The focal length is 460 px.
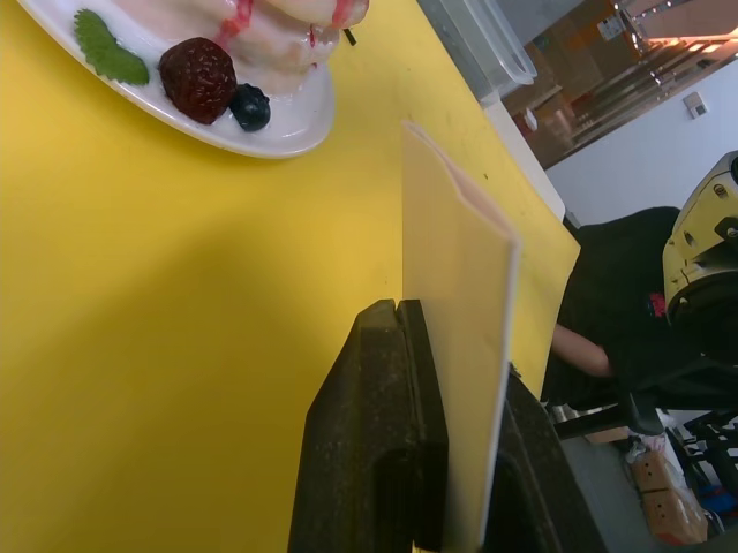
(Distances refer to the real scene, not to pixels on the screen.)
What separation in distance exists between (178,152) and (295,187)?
0.136 feet

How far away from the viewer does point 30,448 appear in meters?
0.075

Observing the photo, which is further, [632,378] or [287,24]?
[632,378]

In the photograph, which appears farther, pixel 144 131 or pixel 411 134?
pixel 144 131

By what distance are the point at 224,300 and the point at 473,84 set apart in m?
0.394

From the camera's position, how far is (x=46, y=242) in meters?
0.089

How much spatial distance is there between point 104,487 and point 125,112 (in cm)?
9.1

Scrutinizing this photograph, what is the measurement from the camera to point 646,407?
87.6 centimetres

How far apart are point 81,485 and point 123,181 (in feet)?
0.222

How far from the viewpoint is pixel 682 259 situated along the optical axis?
228mm

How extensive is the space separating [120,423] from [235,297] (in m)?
0.040

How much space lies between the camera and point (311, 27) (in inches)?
5.14

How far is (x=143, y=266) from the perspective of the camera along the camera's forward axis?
102 mm

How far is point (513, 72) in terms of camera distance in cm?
43.7

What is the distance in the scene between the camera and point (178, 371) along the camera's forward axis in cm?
9.7

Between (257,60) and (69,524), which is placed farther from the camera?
(257,60)

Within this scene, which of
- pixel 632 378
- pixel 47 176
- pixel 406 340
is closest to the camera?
pixel 406 340

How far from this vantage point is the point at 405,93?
0.905 feet

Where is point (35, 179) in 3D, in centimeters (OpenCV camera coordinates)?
(-6.9, -2.0, 9.3)

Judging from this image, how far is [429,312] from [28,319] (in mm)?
72

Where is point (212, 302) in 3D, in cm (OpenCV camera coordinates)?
(-3.8, 0.6, 11.1)

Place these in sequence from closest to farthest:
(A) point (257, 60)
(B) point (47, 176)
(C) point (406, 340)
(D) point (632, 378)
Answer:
(C) point (406, 340)
(B) point (47, 176)
(A) point (257, 60)
(D) point (632, 378)

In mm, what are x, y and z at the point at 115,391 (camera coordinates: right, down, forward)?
(-49, 22, 87)
